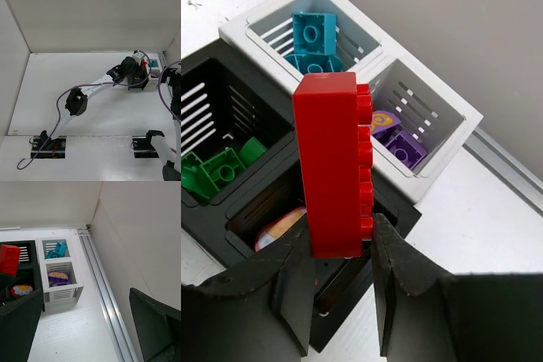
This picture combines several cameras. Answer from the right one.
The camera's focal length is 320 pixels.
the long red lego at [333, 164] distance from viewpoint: 106 mm.
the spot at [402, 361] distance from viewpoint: 67 mm.
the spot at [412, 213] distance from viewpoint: 216 mm.
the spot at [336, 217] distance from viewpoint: 117 mm.
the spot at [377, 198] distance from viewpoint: 211 mm.
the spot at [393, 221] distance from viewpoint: 214 mm.
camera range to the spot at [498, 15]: 375 mm.
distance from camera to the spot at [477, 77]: 438 mm.
